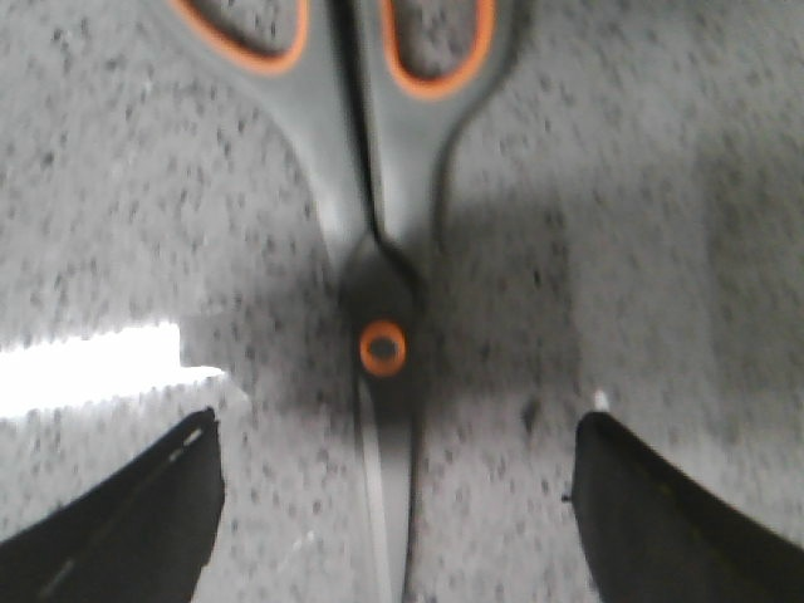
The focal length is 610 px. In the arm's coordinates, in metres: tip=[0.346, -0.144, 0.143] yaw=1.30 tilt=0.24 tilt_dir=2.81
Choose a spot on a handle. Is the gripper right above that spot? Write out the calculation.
Handle: pixel (297, 84)
Going straight down, the gripper lands at: (406, 404)
Error right in the image: about -0.021 m
Error up in the image: about 0.073 m
Image right, in the arm's axes = (cos(yaw), sin(yaw)) = (cos(1.30), sin(1.30)) = (0.267, 0.964)
Image up, in the arm's axes = (-sin(yaw), cos(yaw)) = (-0.964, 0.267)
Move = error right * image right + error up * image up = -0.021 * (0.267, 0.964) + 0.073 * (-0.964, 0.267) = (-0.076, -0.001) m
Target = tip + move = (0.346, -0.144) + (-0.076, -0.001) = (0.270, -0.145) m
Distance to move = sqrt((-0.076)^2 + (-0.001)^2) = 0.076 m
Lined up (within 0.02 m)? 0.076 >= 0.02, so no
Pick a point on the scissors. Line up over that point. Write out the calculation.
Scissors: pixel (369, 126)
Going straight down, the gripper lands at: (406, 404)
Error right in the image: about -0.006 m
Error up in the image: about 0.065 m
Image right, in the arm's axes = (cos(yaw), sin(yaw)) = (cos(1.30), sin(1.30)) = (0.267, 0.964)
Image up, in the arm's axes = (-sin(yaw), cos(yaw)) = (-0.964, 0.267)
Move = error right * image right + error up * image up = -0.006 * (0.267, 0.964) + 0.065 * (-0.964, 0.267) = (-0.064, 0.012) m
Target = tip + move = (0.346, -0.144) + (-0.064, 0.012) = (0.282, -0.132) m
Distance to move = sqrt((-0.064)^2 + 0.012^2) = 0.065 m
Lined up already (within 0.02 m)? 0.065 >= 0.02, so no
